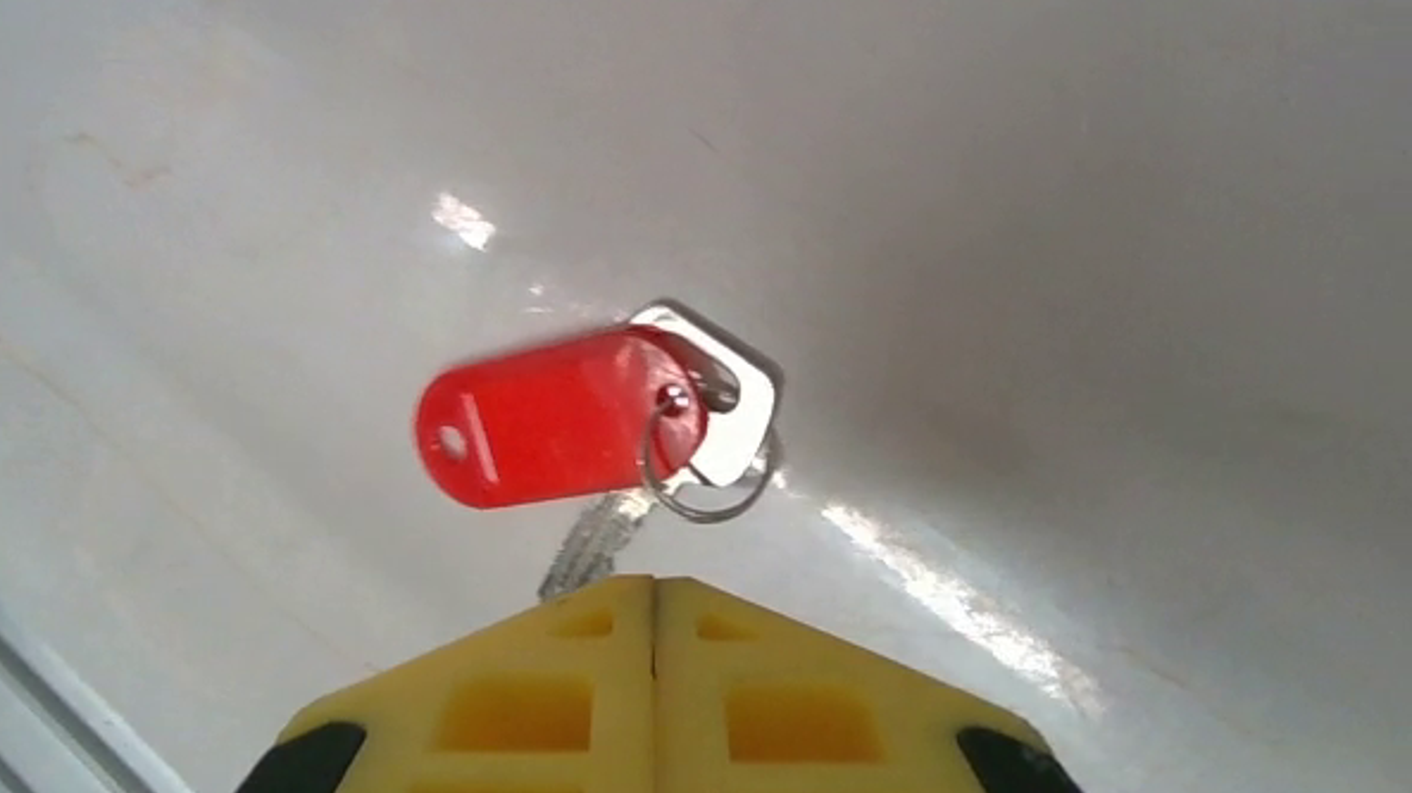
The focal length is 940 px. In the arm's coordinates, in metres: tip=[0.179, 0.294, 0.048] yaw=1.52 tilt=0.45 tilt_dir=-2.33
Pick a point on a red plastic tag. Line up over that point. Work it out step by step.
Red plastic tag: at (536, 425)
Spot straight below the gripper: (752, 488)
Error right in the image ≈ -0.031 m
Error up in the image ≈ 0.006 m
Image right, in the arm's axes = (cos(yaw), sin(yaw)) = (cos(1.52), sin(1.52)) = (0.051, 0.999)
Image up, in the arm's axes = (-sin(yaw), cos(yaw)) = (-0.999, 0.051)
Move = error right × image right + error up × image up = -0.031 × (0.051, 0.999) + 0.006 × (-0.999, 0.051) = (-0.008, -0.031) m
Goal = tip + move = (0.179, 0.294) + (-0.008, -0.031) = (0.171, 0.263) m
Distance to move = √((-0.008)² + (-0.031)²) = 0.032 m
Lined up already (within 0.02 m)? 0.032 ≥ 0.02, so no
